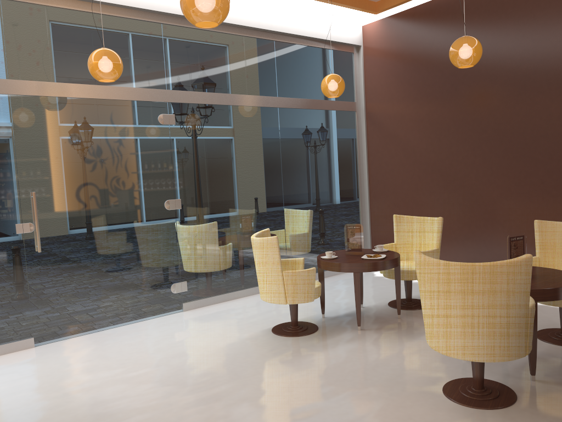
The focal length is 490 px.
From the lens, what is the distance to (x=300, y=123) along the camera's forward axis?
6.95m

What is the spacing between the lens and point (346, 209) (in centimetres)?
756

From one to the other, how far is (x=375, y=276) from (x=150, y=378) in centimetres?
409

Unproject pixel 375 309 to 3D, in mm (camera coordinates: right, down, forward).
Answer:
(1073, 1116, 5514)

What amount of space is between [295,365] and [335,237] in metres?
3.58

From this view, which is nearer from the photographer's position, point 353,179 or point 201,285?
point 201,285

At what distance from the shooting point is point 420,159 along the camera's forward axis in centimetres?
692

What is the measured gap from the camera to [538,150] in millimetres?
5547

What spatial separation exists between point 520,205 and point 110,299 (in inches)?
191

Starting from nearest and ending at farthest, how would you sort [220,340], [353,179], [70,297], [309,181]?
1. [220,340]
2. [70,297]
3. [309,181]
4. [353,179]

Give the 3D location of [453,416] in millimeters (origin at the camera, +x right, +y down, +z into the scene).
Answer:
(1088, 1299, 3076)

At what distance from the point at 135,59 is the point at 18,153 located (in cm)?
163

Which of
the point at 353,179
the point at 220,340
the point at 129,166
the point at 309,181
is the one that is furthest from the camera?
the point at 353,179

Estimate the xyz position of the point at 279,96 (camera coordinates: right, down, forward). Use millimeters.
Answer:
(-19, -1569, 6706)

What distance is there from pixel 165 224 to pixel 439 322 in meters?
3.54

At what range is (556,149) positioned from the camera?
17.6 feet

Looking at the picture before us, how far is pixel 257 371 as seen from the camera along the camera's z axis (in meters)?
3.96

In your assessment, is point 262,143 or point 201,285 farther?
point 262,143

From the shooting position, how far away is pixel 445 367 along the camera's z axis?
383 centimetres

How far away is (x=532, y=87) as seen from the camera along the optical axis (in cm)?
554

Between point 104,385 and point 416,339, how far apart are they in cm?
273

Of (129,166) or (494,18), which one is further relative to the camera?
(494,18)

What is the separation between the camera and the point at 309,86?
277 inches
